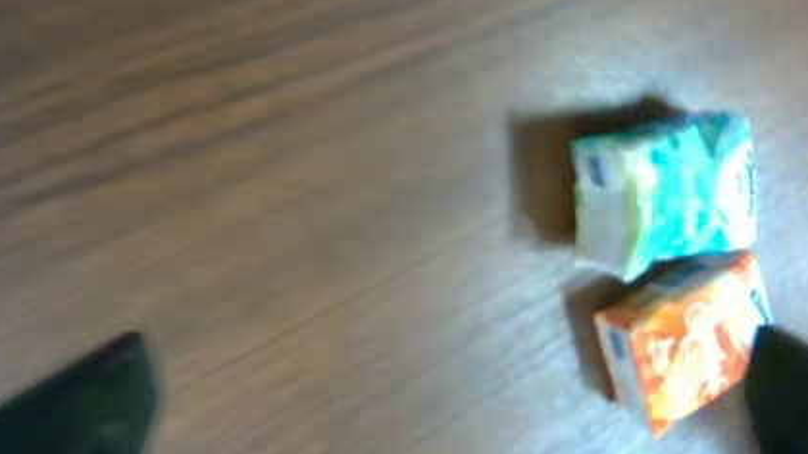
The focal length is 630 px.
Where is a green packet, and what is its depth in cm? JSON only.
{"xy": [664, 172], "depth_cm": 22.8}
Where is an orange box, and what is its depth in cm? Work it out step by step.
Position in the image: (676, 333)
Endpoints: (614, 383), (763, 288)
Span in pixels = √((763 - 614)² + (383 - 288)²) = 177 px
Physical span ≈ 7.6 cm
Distance = focal length · physical span / span in pixels = 630 · 7.6 / 177 = 27.1 cm
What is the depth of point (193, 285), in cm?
19.6
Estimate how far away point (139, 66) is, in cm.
18.1
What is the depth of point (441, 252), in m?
0.23
